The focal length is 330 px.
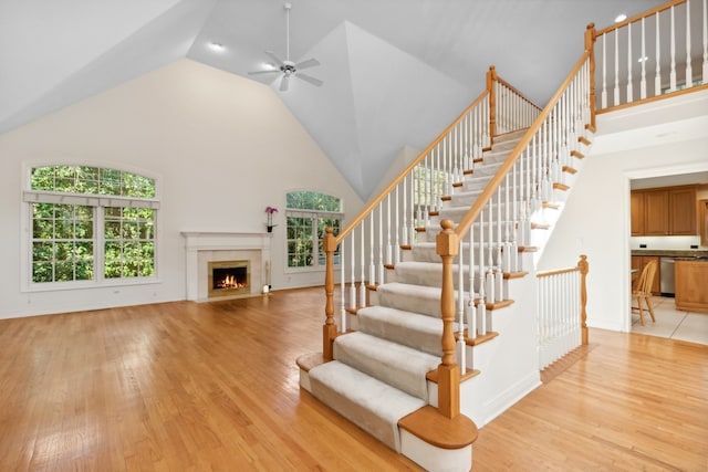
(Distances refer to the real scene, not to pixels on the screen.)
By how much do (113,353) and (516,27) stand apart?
736 cm

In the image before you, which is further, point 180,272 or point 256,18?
point 180,272

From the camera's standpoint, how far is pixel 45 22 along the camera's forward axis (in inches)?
129

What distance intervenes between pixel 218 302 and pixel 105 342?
2.52m

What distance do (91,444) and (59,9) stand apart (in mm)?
3843

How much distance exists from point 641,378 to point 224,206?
700cm

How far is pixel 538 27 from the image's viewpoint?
18.2ft

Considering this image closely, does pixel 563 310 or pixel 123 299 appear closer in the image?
pixel 563 310

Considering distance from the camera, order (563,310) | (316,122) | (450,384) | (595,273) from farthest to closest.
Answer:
(316,122) → (595,273) → (563,310) → (450,384)

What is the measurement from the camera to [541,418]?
2260 mm

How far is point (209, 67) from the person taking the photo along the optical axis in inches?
273

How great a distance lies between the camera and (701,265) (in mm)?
5527

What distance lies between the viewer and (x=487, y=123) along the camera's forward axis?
5.11 m

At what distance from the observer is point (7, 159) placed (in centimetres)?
512

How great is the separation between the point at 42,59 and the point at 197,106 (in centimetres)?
317

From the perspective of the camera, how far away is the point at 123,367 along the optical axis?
315 cm

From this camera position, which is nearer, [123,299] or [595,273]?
[595,273]

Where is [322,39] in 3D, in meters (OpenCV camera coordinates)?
(-0.55, -3.44, 5.84)

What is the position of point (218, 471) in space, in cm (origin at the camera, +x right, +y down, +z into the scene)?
(-71, 123, 175)

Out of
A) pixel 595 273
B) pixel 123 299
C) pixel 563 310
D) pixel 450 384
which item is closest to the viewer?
pixel 450 384

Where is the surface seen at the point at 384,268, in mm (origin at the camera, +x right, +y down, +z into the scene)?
(315, 332, 3459)

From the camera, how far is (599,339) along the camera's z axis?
4020mm

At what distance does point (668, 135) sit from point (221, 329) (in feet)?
19.4
